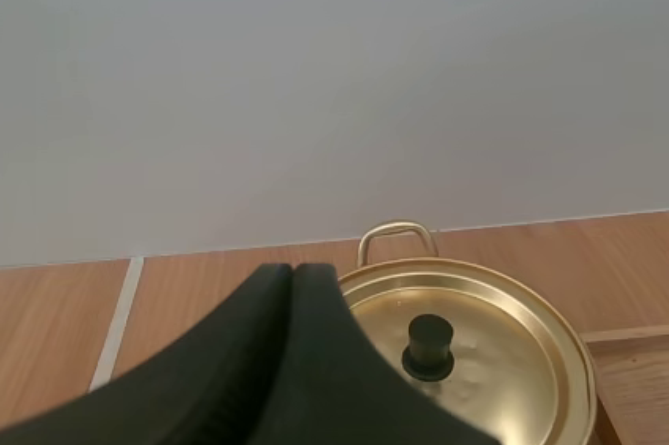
[request] Placing a thin print of this photo face up on a lightbox and looking down, which side would the lid appear on: left or right?
[reply] Right
[request] If a crop mistakenly cut the lid out of the photo, which half was kept, right or left?
[reply] Left
